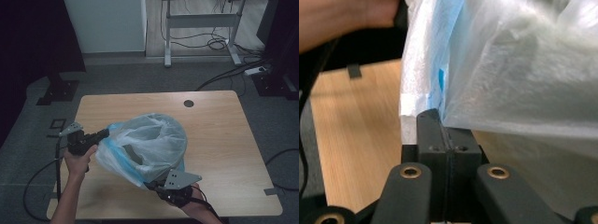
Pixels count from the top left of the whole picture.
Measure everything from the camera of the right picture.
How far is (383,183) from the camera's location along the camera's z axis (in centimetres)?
25.9

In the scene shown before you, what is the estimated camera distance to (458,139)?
0.090m

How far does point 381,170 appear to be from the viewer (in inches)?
10.69

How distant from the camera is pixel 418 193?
0.205 feet

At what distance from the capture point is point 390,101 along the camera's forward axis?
14.67 inches

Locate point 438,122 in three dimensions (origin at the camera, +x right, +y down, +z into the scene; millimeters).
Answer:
(-5, 4, 109)

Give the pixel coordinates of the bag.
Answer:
(550, 63)

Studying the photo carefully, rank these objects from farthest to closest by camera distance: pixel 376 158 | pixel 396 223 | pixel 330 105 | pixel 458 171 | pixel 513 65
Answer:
pixel 330 105 > pixel 376 158 > pixel 513 65 > pixel 458 171 > pixel 396 223

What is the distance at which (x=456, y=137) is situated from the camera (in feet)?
0.300

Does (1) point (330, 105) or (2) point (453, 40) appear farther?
(1) point (330, 105)

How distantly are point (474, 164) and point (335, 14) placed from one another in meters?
0.218

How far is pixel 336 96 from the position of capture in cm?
37.2

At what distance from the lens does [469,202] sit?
0.083 metres

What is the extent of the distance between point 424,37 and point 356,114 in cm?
24.6

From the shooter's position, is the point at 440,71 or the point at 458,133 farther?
the point at 440,71

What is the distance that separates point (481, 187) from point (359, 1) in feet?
0.734

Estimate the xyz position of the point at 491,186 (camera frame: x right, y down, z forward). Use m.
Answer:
(0.011, 0.019, 0.068)
